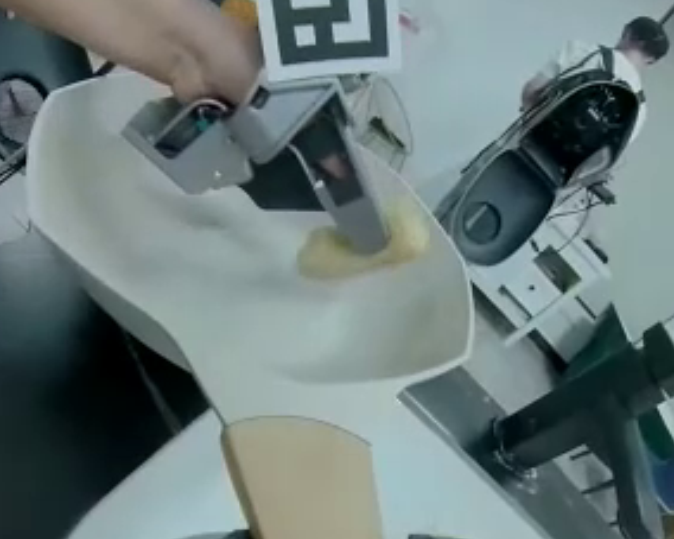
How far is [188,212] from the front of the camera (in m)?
0.30

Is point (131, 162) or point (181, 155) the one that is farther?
point (131, 162)

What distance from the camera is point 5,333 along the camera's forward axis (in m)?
0.17

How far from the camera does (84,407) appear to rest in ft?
0.53

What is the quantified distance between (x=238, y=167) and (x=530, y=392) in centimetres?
244.9

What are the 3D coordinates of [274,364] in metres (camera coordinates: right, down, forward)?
(-0.043, 0.063, 0.235)

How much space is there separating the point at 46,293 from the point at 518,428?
0.40 meters

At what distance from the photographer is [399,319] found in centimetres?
29.6

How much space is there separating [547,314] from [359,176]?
2401mm

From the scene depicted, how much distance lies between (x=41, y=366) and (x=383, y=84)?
9.457 feet

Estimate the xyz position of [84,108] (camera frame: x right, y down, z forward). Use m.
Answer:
(-0.164, -0.116, 0.210)

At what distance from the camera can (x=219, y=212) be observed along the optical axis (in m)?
0.32

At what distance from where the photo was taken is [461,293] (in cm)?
27.9

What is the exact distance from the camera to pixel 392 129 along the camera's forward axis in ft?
8.95

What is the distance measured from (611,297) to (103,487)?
10.468ft

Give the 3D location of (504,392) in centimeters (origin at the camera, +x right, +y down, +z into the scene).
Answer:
(100.3, 69.3, 191.7)

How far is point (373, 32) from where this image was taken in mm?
162

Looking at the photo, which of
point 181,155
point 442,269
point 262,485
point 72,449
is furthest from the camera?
point 442,269

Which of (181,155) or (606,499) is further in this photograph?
(606,499)

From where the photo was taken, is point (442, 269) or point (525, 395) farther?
point (525, 395)

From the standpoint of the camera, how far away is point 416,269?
33.0 cm

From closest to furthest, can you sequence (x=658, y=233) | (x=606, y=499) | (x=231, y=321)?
(x=231, y=321)
(x=606, y=499)
(x=658, y=233)

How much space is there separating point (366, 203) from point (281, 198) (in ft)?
0.22
